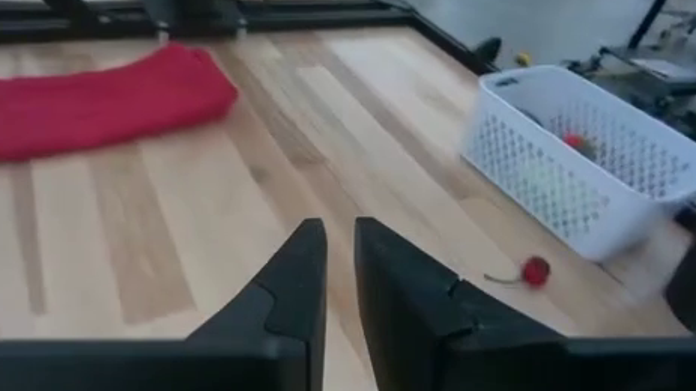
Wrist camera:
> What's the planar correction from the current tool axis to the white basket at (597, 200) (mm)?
right: 242 mm, down: 125 mm
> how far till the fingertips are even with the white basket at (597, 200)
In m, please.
0.270 m
